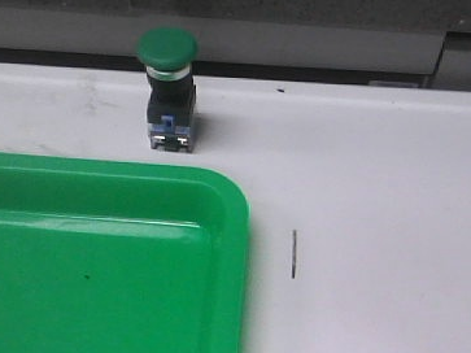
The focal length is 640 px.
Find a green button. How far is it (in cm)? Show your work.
Position in the image: (168, 49)
Opposite edges: (138, 49), (196, 49)
Size in the image = 196 − 138 = 58 px
Actual size ≈ 3.6 cm
Distance from the camera = focal length × actual size ÷ size in the image = 640 × 3.6 ÷ 58 = 39.7 cm
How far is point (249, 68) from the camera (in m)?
0.50
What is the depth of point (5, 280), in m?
0.38
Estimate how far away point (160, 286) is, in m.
0.38
